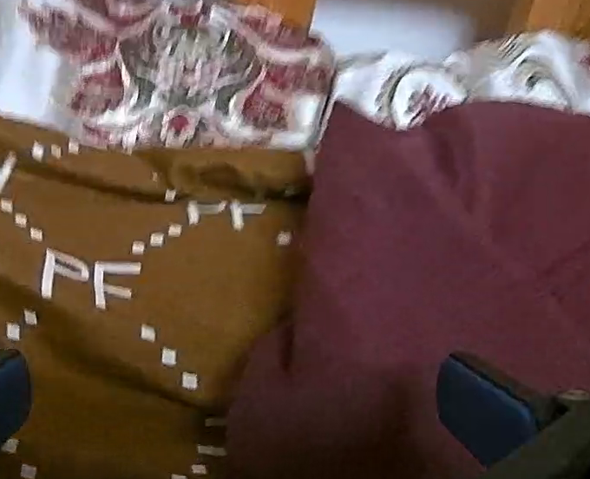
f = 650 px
### Hey, which is nearer the camera, pixel x=515, y=29 or pixel x=312, y=67? Use a full sentence.
From the camera's viewpoint, the closer of pixel x=515, y=29 and pixel x=312, y=67 is pixel x=312, y=67.

### Tell me how far into the scene pixel x=337, y=147 sits, measured from the camera. Use centimetres. Use a full sentence.
The picture puts pixel x=337, y=147 at a depth of 24.0 cm.

### What is the Euclidean distance between pixel x=38, y=370 and pixel x=159, y=215, in centimetres? Use a full sentence.
Pixel x=159, y=215 lies at a distance from pixel x=38, y=370 of about 7.7 cm.

